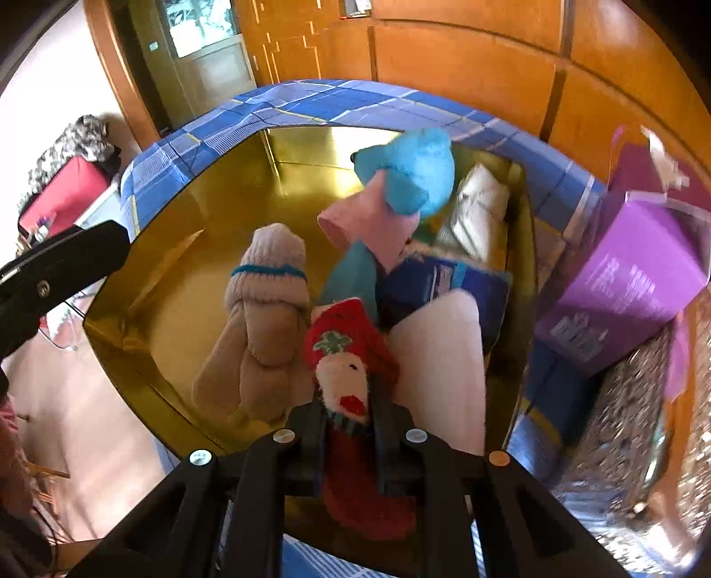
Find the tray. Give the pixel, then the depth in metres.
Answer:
(200, 213), 0.226 metres

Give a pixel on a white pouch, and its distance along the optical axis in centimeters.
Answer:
[480, 209], 17.4 centimeters

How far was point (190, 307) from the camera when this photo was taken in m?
0.193

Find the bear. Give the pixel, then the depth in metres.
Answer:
(409,173), 0.148 metres

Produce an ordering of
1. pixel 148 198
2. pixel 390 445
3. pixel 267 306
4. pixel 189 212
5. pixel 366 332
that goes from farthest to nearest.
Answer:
pixel 148 198 > pixel 189 212 > pixel 267 306 > pixel 366 332 > pixel 390 445

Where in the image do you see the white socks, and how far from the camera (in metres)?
[262, 311], 0.138 metres

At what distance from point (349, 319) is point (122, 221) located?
0.411 meters

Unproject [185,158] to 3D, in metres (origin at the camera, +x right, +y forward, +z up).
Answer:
(-0.271, 0.340, 0.252)

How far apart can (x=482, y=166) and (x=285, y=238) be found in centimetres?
17.4

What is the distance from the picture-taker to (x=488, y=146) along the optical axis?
0.873ft

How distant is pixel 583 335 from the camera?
0.375 ft

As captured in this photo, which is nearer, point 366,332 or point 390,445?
point 390,445

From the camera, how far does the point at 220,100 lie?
2.226 meters

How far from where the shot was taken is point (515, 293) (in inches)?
5.24

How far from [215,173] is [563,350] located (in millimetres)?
326

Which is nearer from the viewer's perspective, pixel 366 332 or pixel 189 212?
pixel 366 332

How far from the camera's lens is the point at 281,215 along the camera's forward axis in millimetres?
232

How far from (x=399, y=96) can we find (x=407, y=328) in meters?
0.465

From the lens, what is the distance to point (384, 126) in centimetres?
30.1

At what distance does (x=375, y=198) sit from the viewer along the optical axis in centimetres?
14.5

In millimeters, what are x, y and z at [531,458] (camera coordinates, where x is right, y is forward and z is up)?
(104, 113, -84)
